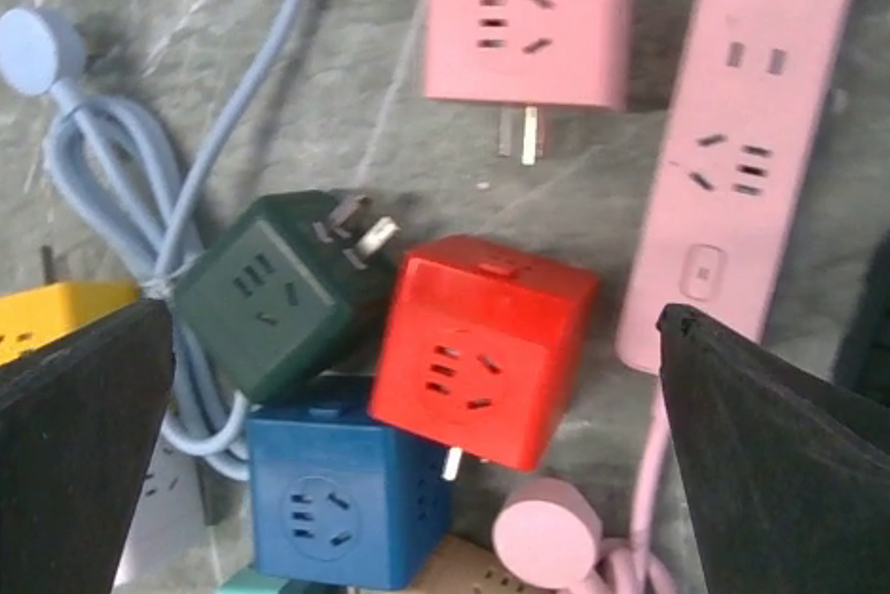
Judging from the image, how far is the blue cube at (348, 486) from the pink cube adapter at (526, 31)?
It comes to 163 millimeters.

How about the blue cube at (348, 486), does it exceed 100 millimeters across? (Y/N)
N

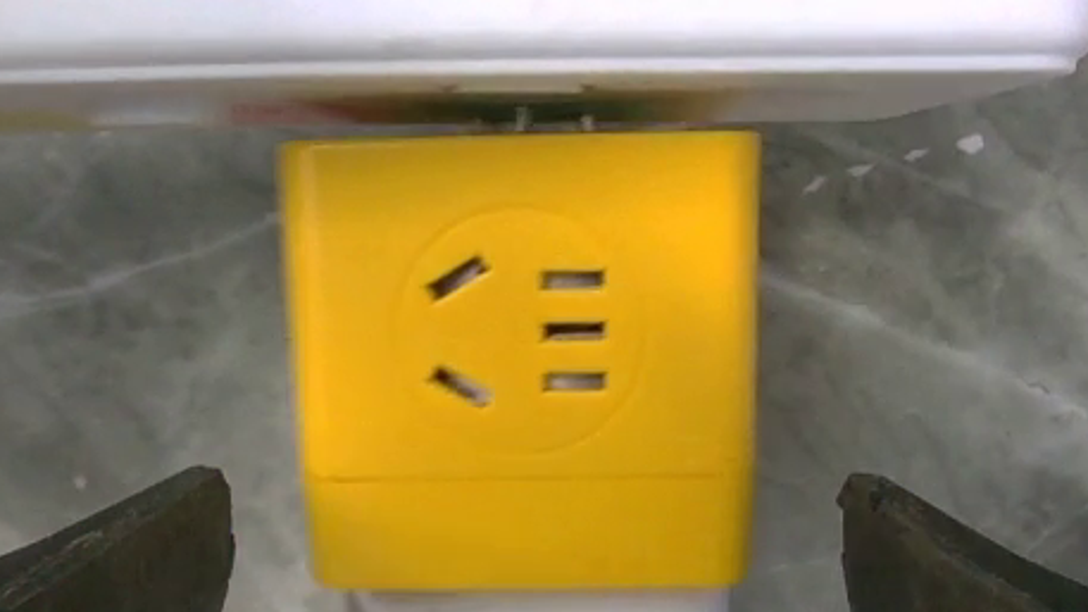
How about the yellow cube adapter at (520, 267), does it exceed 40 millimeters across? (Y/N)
Y

